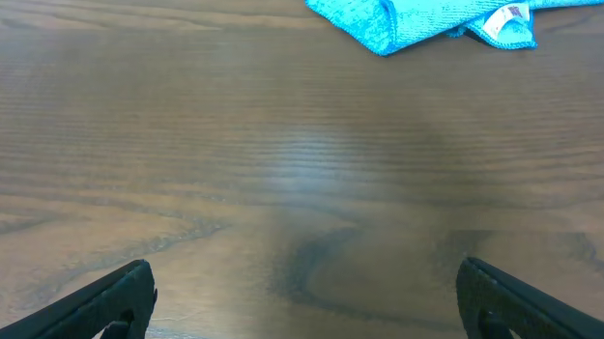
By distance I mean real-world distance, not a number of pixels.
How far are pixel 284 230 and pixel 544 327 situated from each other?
0.462ft

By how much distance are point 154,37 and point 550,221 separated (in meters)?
0.331

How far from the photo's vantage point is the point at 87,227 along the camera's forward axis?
0.192 m

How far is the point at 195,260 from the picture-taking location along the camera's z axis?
18.2 cm

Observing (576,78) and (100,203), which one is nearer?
(100,203)

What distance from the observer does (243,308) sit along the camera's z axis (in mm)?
170

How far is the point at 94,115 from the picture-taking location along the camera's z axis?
0.765 ft

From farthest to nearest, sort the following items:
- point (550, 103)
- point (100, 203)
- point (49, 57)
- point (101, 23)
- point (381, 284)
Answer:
point (101, 23), point (49, 57), point (550, 103), point (100, 203), point (381, 284)

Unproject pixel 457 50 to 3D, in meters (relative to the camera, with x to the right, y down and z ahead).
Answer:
(0.131, -0.100, 0.262)

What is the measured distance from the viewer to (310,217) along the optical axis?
0.194m

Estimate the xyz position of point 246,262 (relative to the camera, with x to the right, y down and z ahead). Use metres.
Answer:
(-0.032, 0.054, 0.182)

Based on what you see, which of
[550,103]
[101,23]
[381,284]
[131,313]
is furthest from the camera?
[101,23]

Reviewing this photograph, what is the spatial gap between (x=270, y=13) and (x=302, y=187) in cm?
18.0

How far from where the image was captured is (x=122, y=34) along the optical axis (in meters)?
0.276

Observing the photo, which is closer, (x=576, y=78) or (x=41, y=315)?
(x=41, y=315)

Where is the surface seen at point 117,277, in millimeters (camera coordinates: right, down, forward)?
(-47, 28, 79)

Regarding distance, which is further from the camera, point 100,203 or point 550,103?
point 550,103

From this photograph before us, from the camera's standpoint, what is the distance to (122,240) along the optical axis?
0.188 metres

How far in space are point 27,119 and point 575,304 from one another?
377 mm

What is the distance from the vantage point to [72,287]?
0.175 meters

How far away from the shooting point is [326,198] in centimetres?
20.0

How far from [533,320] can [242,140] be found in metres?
0.188

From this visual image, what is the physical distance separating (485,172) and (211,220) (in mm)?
181
